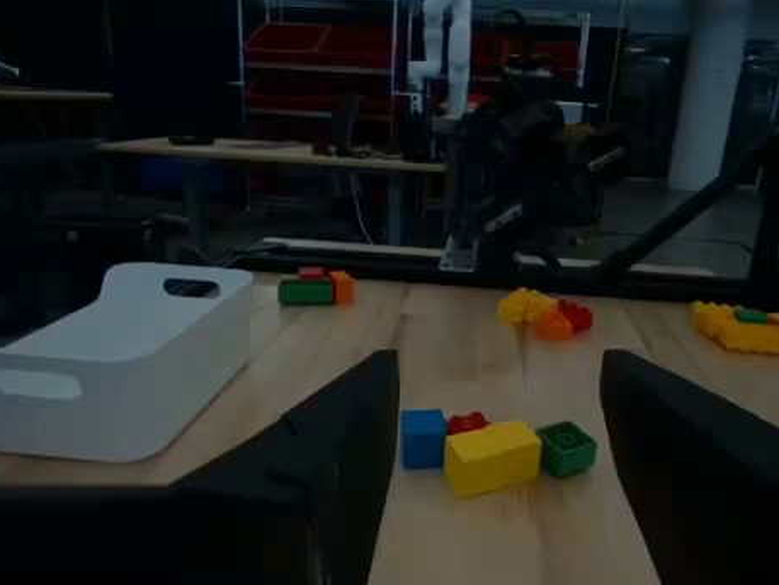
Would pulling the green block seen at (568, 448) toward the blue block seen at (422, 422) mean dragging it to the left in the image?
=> Yes.
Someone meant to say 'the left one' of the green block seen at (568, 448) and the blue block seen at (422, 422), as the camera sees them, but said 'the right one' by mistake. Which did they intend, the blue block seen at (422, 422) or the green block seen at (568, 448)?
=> The blue block.
